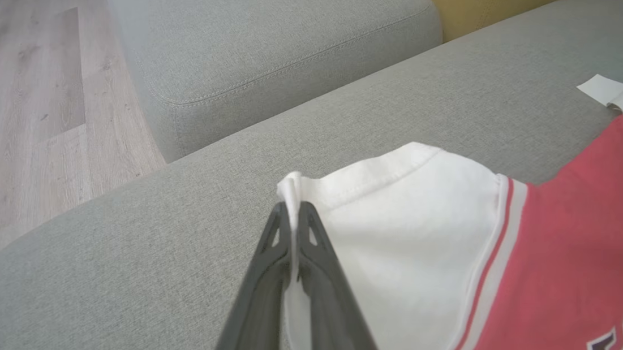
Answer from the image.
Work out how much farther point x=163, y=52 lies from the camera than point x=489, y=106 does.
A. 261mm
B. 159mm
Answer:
B. 159mm
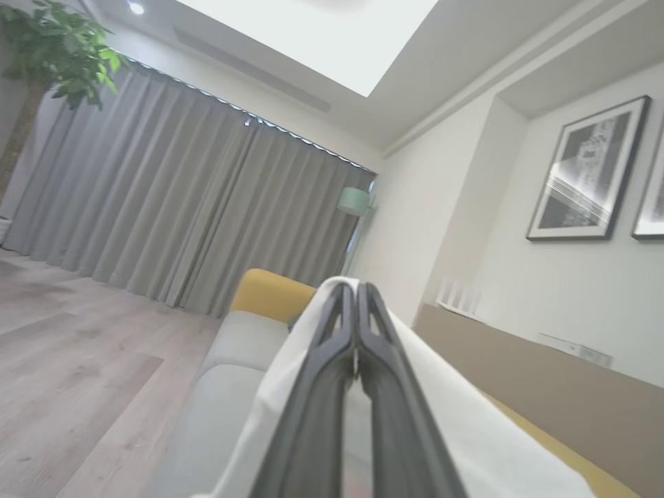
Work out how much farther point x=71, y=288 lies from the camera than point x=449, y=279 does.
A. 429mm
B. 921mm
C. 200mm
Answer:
B. 921mm
